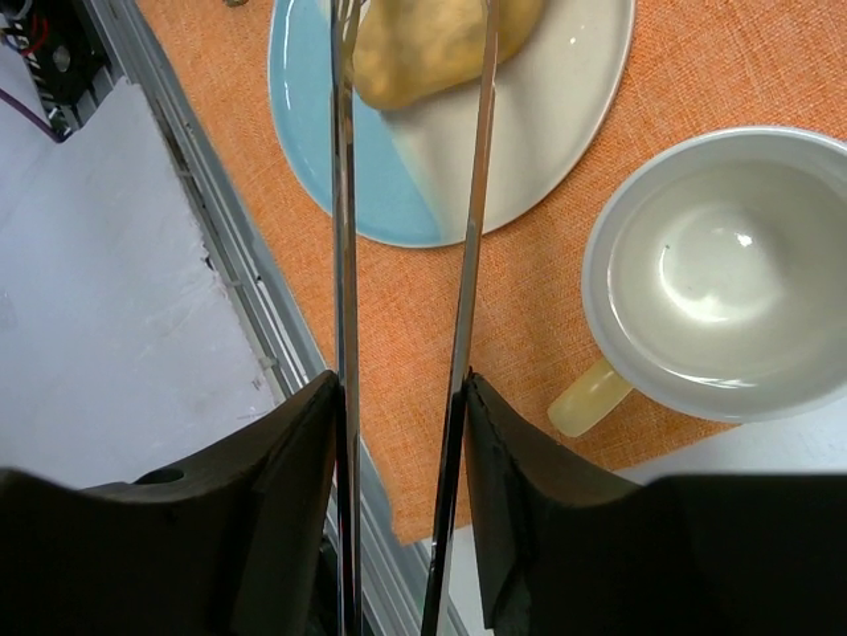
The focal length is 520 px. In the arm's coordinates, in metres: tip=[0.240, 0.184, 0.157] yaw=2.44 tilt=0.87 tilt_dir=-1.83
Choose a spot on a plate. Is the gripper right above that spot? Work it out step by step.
Plate: at (557, 89)
Where the gripper would land: (531, 330)
Error right in the image ~ 0.012 m
Error up in the image ~ 0.116 m
Image right, in the arm's axes = (cos(yaw), sin(yaw)) = (cos(2.44), sin(2.44)) = (-0.764, 0.645)
Image up, in the arm's axes = (-sin(yaw), cos(yaw)) = (-0.645, -0.764)
Move = error right * image right + error up * image up = 0.012 * (-0.764, 0.645) + 0.116 * (-0.645, -0.764) = (-0.084, -0.081) m
Goal = tip + move = (0.240, 0.184) + (-0.084, -0.081) = (0.156, 0.103) m
Distance to move = sqrt((-0.084)**2 + (-0.081)**2) = 0.117 m
Lined up (within 0.02 m)? 0.117 >= 0.02, so no
